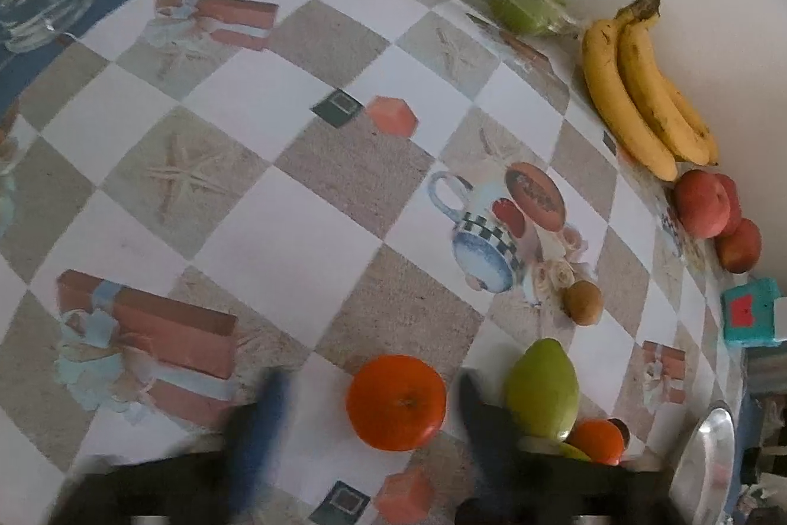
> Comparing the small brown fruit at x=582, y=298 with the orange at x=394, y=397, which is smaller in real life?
The small brown fruit
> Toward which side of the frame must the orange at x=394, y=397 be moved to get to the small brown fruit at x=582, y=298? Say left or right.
Right
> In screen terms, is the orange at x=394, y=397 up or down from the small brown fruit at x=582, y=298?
Down
